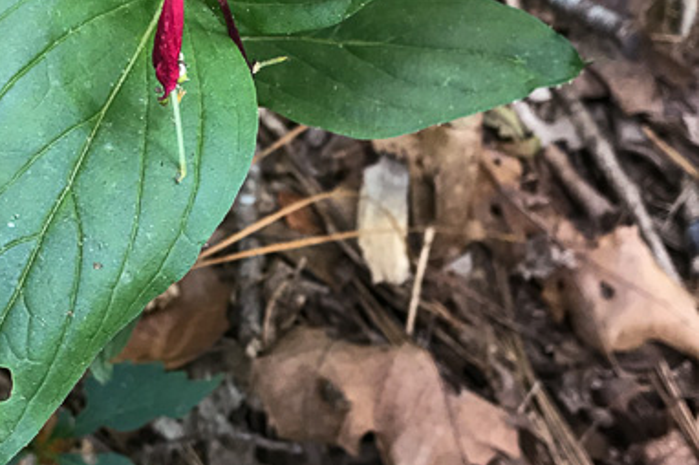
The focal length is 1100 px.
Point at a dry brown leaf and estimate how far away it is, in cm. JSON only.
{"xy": [387, 412], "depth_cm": 30.2}
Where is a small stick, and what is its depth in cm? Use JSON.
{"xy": [617, 178], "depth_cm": 33.3}
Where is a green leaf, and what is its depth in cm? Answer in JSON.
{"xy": [63, 200], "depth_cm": 19.1}
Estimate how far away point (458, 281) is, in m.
0.32
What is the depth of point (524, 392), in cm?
31.4
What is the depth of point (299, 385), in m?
0.31
